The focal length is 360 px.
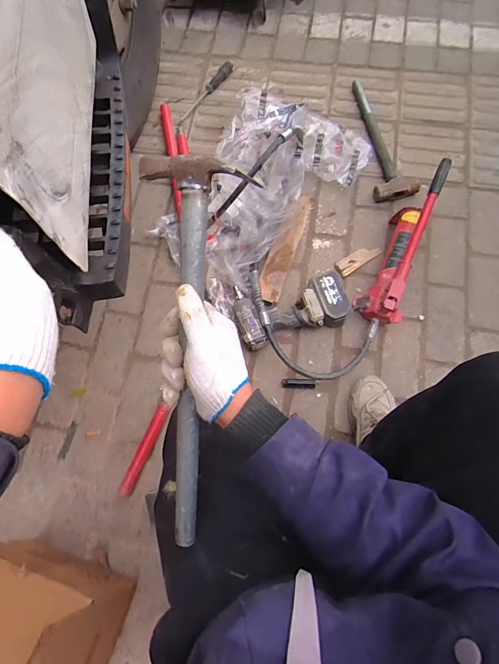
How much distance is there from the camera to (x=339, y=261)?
0.928 meters

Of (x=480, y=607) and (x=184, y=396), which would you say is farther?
(x=184, y=396)

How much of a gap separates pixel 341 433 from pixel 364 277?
386mm

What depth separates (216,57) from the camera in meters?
1.145

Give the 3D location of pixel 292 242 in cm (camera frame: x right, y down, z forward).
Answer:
(10.9, -22.9, 90.9)

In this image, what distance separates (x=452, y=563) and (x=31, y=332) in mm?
379

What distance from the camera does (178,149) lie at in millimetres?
1033

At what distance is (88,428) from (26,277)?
0.685 metres

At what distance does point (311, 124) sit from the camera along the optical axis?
0.992 meters

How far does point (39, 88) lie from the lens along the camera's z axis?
34.3cm

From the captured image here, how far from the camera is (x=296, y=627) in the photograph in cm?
25.3

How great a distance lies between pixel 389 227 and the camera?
935mm

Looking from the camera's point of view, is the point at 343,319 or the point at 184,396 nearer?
the point at 184,396

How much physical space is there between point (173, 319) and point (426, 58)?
1303 mm

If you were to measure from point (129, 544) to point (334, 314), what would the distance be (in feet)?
2.232

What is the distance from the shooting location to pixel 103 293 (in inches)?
18.52

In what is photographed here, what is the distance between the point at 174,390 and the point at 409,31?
141.7 cm

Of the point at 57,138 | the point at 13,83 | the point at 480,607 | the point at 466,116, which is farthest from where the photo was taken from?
the point at 466,116

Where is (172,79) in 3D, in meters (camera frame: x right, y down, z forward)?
(-0.243, -0.805, 1.133)

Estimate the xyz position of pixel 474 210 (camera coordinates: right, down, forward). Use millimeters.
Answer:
(606, -328, 962)

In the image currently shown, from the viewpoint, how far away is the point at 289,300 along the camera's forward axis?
89.4 cm

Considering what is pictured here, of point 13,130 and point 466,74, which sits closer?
point 13,130

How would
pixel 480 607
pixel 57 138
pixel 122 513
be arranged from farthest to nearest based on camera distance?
pixel 122 513 > pixel 57 138 > pixel 480 607
